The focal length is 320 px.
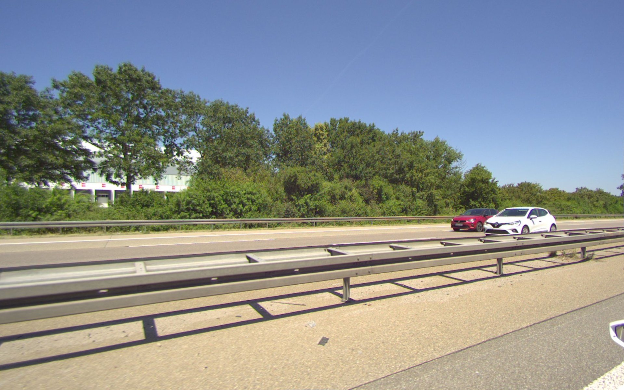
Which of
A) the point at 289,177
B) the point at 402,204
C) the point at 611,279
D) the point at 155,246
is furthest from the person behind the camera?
the point at 402,204

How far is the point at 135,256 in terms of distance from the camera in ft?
28.6

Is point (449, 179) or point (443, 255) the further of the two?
point (449, 179)

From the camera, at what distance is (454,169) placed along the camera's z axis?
184 ft

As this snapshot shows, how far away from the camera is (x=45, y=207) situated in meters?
19.0

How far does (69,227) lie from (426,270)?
2116 centimetres

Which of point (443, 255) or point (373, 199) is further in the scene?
point (373, 199)

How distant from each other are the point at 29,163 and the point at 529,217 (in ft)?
124

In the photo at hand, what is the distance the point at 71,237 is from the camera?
15.1 m

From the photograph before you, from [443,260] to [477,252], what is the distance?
102 centimetres

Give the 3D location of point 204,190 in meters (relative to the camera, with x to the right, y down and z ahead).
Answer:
(-8.28, -0.46, 24.18)

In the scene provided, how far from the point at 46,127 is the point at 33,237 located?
18.1 meters

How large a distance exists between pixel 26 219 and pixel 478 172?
45.1 meters

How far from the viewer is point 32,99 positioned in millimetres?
29341

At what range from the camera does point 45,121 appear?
3350cm

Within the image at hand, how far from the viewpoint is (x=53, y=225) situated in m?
18.5

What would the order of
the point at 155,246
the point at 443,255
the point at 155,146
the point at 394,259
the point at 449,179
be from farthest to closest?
the point at 449,179, the point at 155,146, the point at 155,246, the point at 443,255, the point at 394,259

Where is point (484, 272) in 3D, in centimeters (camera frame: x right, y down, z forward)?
(353, 149, 663)

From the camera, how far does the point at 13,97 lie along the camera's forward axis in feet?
90.7

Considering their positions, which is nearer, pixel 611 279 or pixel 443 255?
pixel 443 255

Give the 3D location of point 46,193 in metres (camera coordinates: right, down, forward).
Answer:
(-16.43, -0.25, 19.64)

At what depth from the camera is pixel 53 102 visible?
100 ft

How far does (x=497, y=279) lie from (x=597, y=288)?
1496mm
